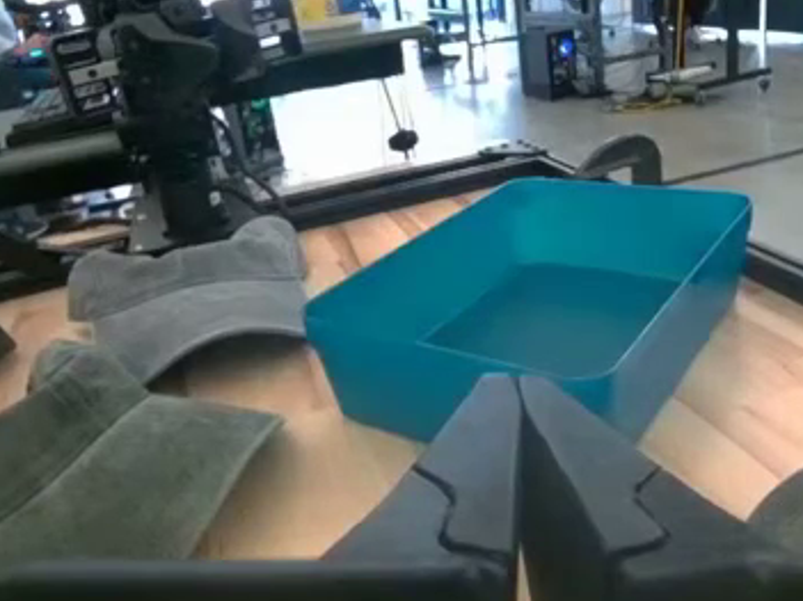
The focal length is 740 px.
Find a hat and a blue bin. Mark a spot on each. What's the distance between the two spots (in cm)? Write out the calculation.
Hat: at (191, 298), depth ≈ 50.6 cm
Blue bin: at (568, 286), depth ≈ 55.1 cm
Difference in the image plane ≈ 26.5 cm
Depth difference = 55.1 − 50.6 = 4.5 cm
Total distance = √(difference in the image plane² + depth difference²) = √(26.5² + 4.5²) = 26.9 cm
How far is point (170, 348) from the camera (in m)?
0.460
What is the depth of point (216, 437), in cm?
36.0
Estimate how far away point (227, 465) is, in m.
0.345
